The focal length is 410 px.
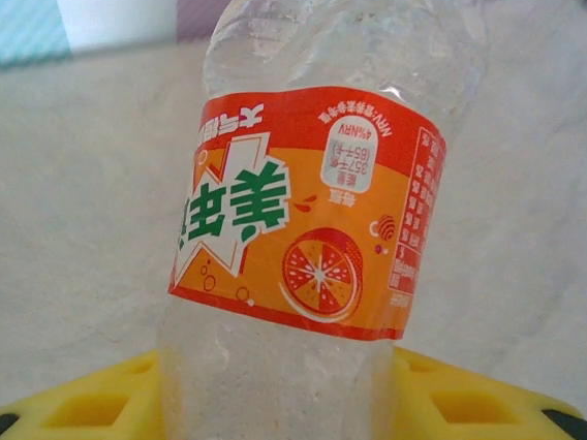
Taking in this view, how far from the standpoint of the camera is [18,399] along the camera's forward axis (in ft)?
0.700

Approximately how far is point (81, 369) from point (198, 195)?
206 millimetres

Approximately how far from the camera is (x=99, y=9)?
0.292 metres

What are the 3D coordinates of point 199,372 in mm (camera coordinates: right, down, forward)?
(-16, 26, 68)

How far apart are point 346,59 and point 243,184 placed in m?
0.031

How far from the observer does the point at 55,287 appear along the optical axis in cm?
24.1

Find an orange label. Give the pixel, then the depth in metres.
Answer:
(305, 210), 0.069 metres

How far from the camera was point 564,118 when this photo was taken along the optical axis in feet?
1.476

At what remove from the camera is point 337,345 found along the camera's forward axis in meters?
0.068

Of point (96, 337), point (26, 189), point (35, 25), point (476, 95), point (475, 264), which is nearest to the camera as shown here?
point (96, 337)

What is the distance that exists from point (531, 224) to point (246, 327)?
377 millimetres

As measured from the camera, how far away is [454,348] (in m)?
0.300

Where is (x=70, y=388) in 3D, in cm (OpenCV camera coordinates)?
(-3.9, 3.0, 6.9)

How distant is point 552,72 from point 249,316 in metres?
0.546

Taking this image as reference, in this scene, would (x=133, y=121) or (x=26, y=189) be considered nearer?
(x=26, y=189)

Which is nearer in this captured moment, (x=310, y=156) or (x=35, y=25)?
(x=310, y=156)

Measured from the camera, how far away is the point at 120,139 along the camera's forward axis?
0.960 ft

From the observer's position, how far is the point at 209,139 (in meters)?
0.077
